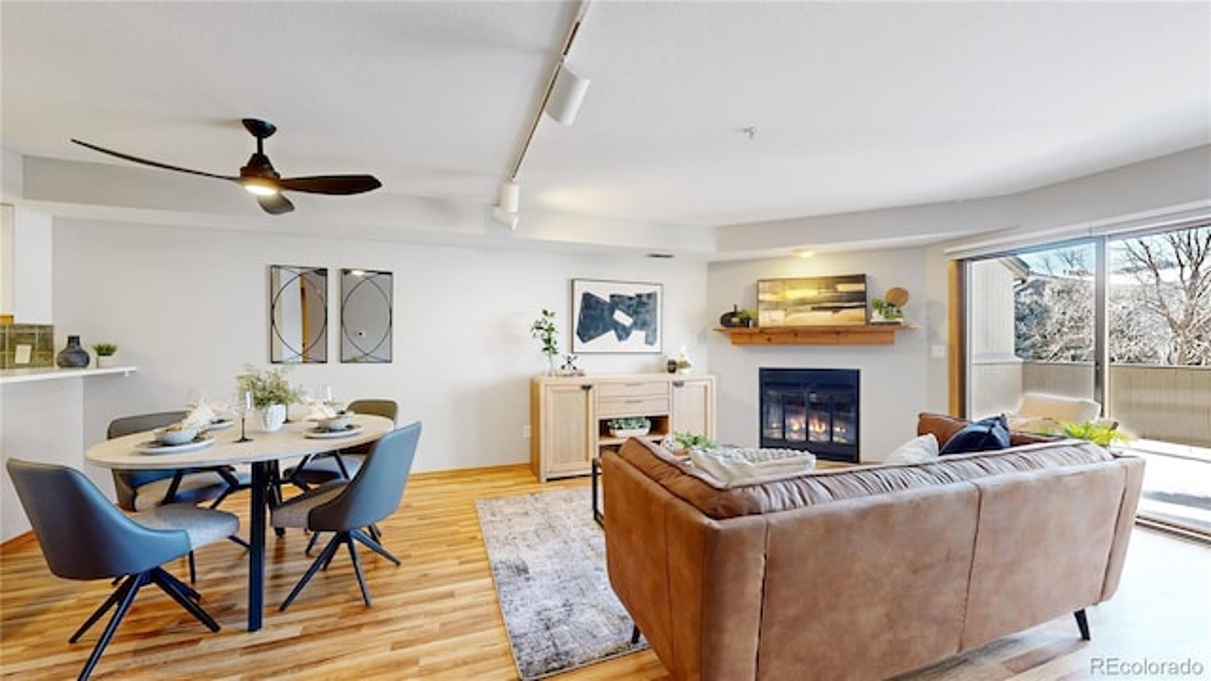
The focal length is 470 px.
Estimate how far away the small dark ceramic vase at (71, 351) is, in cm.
311.7
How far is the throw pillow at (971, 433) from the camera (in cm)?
209.3
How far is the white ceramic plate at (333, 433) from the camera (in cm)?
240.2
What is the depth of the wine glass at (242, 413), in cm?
239.8
